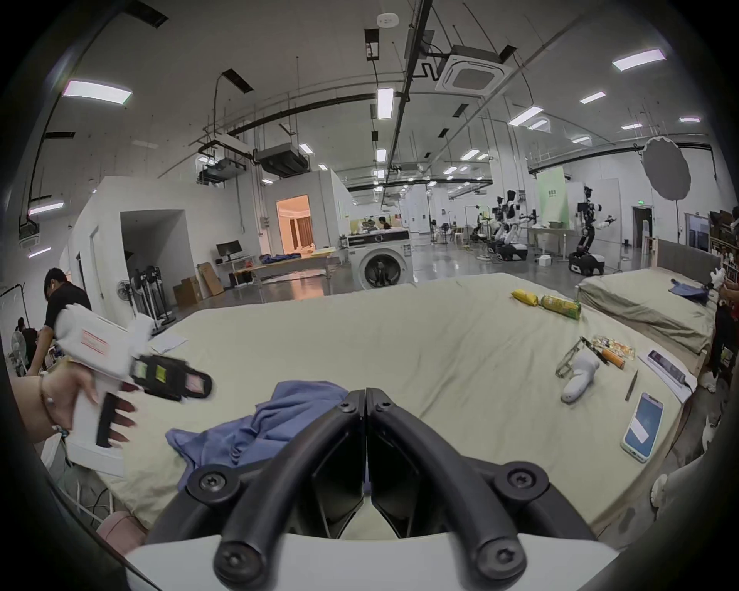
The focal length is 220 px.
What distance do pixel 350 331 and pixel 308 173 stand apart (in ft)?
23.305

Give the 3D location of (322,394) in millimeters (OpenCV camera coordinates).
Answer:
(-96, 199, 407)

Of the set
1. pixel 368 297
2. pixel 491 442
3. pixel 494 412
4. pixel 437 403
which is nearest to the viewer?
pixel 491 442

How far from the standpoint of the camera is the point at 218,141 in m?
3.306

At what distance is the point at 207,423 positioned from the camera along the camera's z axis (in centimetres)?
33.0

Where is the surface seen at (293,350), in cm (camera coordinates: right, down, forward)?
(-22.8, 16.5, 62.1)

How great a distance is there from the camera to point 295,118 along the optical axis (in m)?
5.546

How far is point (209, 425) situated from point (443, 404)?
476 millimetres

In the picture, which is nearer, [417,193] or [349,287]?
[349,287]

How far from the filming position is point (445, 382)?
411 millimetres

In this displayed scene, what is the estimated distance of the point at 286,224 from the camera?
692.1 centimetres

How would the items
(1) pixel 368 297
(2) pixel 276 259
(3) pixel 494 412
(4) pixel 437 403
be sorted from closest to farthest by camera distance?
(3) pixel 494 412 → (4) pixel 437 403 → (1) pixel 368 297 → (2) pixel 276 259

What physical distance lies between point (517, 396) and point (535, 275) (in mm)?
3652

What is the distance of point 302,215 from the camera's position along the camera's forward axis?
696.2cm

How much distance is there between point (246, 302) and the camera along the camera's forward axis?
3.726 meters

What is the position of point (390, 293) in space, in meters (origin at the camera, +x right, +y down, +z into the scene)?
(0.099, -0.008, 1.037)

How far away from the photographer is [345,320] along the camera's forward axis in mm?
793

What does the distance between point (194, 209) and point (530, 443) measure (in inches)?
263.19

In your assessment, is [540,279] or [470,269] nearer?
[540,279]

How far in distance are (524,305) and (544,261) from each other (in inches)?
156.11

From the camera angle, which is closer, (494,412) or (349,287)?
(494,412)

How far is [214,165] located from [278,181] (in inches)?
89.55

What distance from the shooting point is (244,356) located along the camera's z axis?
1.967 feet
